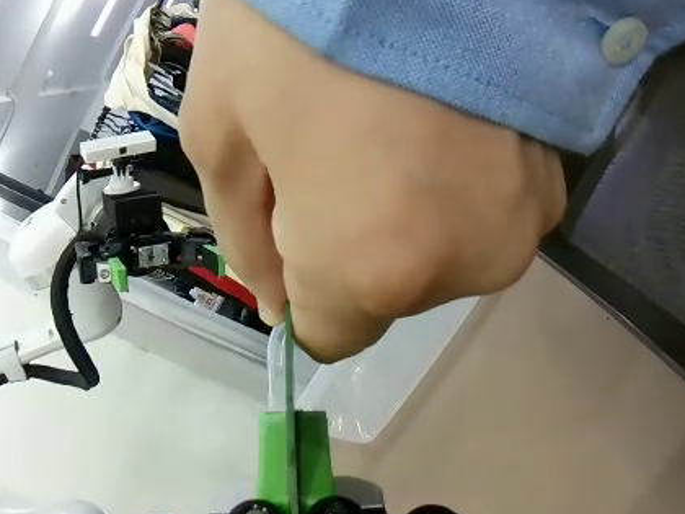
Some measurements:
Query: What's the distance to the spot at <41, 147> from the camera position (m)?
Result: 4.82
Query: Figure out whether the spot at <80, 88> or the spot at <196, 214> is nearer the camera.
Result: spot at <196, 214>
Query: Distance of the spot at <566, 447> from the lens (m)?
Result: 0.35
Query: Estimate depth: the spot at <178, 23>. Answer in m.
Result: 1.62
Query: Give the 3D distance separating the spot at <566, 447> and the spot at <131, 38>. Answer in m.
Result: 1.76
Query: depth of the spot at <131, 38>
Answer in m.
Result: 1.68
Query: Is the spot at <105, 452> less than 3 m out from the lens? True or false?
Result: True
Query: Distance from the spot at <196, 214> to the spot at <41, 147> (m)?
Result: 3.93
